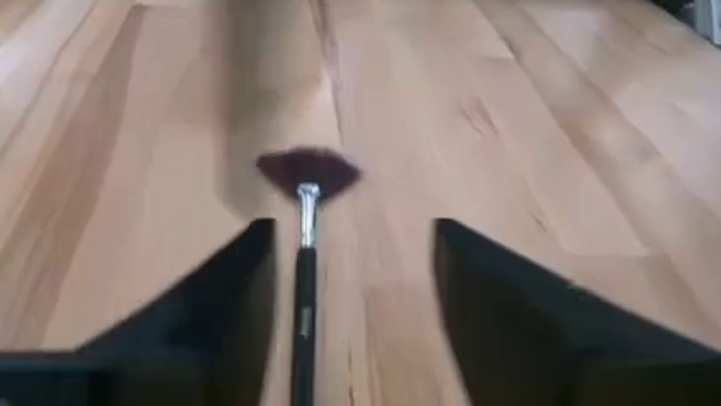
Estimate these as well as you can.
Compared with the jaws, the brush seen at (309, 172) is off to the left.
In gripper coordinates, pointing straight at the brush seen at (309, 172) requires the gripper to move down.
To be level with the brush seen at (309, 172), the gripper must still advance 5.8 in.
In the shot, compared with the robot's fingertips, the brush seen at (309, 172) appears higher.
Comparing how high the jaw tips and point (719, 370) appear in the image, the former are higher.
